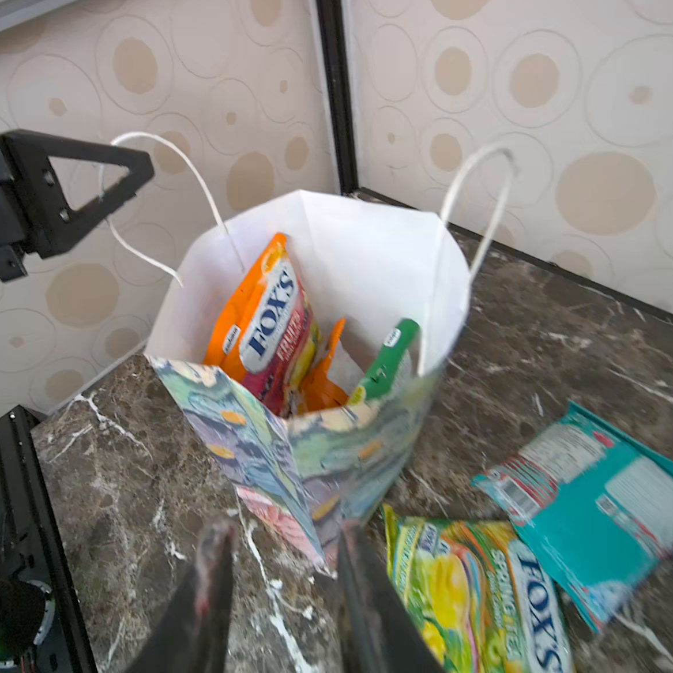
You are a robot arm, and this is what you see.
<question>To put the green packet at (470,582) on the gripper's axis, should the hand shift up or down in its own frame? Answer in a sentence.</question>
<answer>To aim directly at the green packet at (470,582), the end effector must shift, in its own frame, down.</answer>
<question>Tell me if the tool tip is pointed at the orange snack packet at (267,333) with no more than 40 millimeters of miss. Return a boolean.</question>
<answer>false</answer>
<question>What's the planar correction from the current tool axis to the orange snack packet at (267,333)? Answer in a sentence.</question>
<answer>To line the gripper up with the orange snack packet at (267,333) in its own frame, it should move 10 millimeters to the left and 59 millimeters down.</answer>
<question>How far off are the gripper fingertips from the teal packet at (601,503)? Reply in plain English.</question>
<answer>Straight-line range from the fingertips to the teal packet at (601,503): 381 millimeters.</answer>
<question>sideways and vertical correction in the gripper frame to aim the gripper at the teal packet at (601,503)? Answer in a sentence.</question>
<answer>To line the gripper up with the teal packet at (601,503) in its own frame, it should move 279 millimeters to the right and 195 millimeters down.</answer>
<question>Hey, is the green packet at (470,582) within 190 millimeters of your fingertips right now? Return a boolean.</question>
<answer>false</answer>
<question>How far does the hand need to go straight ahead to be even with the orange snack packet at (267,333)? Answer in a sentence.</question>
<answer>For the fingertips to be even with the orange snack packet at (267,333), the arm must advance 215 millimeters.</answer>
